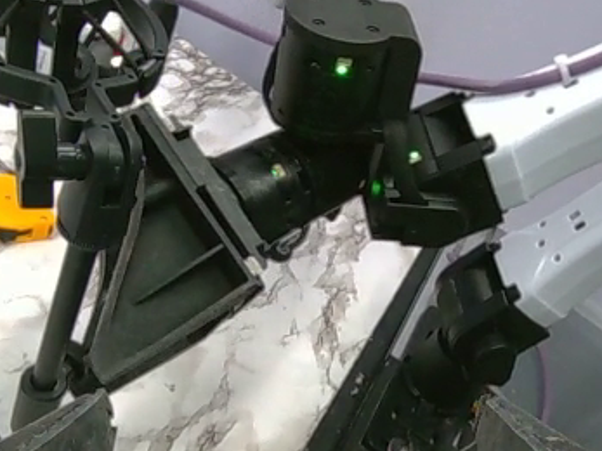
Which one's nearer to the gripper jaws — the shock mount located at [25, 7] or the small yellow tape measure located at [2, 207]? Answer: The shock mount
